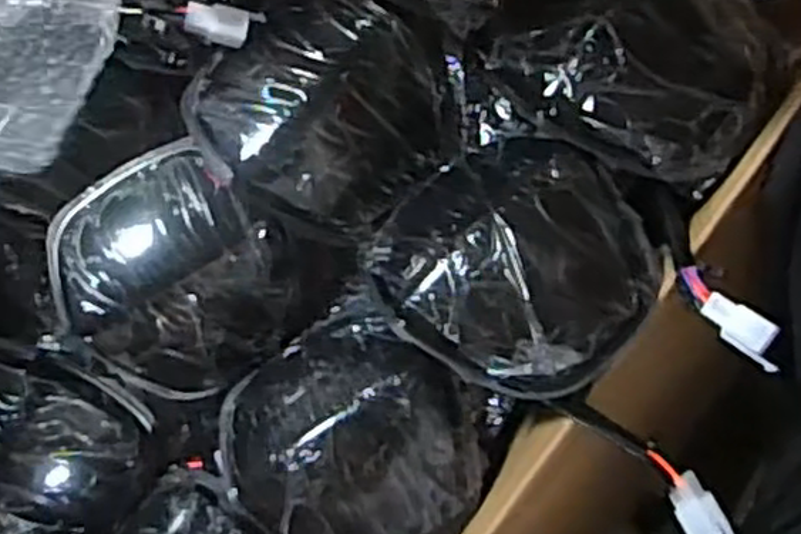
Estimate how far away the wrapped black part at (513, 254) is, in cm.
46.1
